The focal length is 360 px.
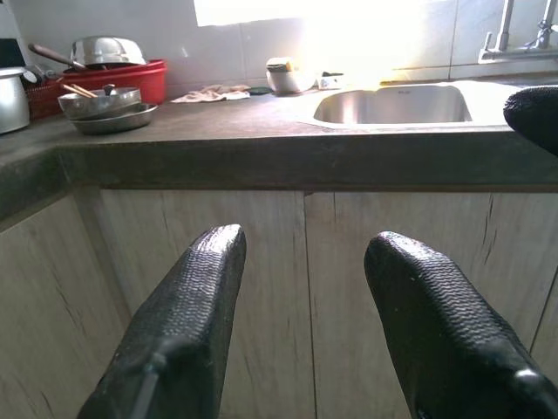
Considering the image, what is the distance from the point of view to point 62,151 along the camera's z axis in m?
0.630

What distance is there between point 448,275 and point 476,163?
1.584 feet

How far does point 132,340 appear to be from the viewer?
0.057m

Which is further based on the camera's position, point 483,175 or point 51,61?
point 51,61

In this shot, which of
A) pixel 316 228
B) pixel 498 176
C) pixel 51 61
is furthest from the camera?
pixel 51 61

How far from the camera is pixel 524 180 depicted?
0.484 meters

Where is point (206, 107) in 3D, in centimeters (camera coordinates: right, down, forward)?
(-18.5, -24.5, 86.6)

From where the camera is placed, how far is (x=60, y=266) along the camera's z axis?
0.644m

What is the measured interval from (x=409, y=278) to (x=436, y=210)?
51.6 centimetres

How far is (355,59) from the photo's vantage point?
989 mm

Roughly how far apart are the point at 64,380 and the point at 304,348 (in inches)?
18.40

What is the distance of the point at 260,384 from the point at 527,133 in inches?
33.26

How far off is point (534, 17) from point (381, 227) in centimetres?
73.5

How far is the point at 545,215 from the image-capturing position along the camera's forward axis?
0.513 meters

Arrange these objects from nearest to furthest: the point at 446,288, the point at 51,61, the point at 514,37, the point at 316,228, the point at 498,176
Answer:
the point at 446,288, the point at 498,176, the point at 316,228, the point at 514,37, the point at 51,61

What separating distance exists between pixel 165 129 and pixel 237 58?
1.619 feet

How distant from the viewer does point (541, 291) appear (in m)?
0.571

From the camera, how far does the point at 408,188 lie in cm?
53.2

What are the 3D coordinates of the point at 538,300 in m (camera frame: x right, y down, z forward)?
(0.421, 0.152, 0.580)

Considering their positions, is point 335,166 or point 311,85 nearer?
point 335,166

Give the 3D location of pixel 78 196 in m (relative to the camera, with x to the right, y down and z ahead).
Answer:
(-0.386, -0.021, 0.668)

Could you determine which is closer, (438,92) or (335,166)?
(335,166)

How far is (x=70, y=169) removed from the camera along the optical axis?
0.644m
